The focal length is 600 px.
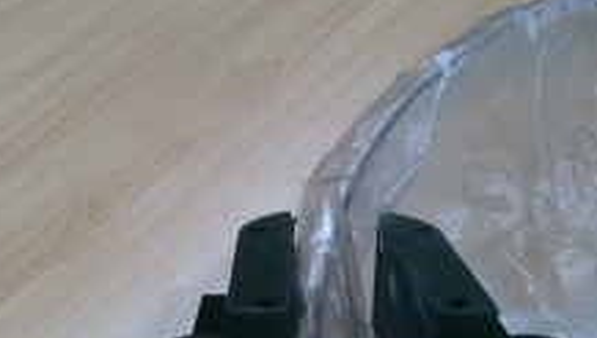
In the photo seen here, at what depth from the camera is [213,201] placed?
0.280 meters

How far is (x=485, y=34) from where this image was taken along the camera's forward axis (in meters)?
0.105

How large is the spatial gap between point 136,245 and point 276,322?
20.5cm

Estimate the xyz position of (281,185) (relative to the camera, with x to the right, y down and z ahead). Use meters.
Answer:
(-0.008, 0.008, 0.285)

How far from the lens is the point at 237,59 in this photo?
1.086 feet

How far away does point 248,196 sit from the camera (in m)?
0.281

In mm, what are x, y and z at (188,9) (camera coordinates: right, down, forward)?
(-64, -91, 354)

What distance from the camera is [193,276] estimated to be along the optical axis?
0.258 meters

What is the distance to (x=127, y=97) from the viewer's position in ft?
1.038

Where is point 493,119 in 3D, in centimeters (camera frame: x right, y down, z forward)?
(4.2, -1.1, 13.4)

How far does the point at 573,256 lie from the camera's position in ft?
0.549

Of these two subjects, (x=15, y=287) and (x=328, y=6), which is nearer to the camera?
(x=15, y=287)

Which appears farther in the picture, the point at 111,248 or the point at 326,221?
the point at 111,248

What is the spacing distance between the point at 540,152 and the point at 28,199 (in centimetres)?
23.0

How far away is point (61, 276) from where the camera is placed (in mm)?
258

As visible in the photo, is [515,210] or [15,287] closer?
[515,210]

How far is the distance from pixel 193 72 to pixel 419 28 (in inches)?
5.00

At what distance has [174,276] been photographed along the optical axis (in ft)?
0.847

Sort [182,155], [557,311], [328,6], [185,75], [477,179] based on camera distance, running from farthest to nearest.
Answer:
1. [328,6]
2. [185,75]
3. [182,155]
4. [557,311]
5. [477,179]

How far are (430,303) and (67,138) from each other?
10.38 inches

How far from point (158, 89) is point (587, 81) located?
23.1 centimetres

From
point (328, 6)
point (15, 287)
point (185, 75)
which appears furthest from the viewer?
point (328, 6)

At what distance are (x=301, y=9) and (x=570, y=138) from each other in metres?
0.228
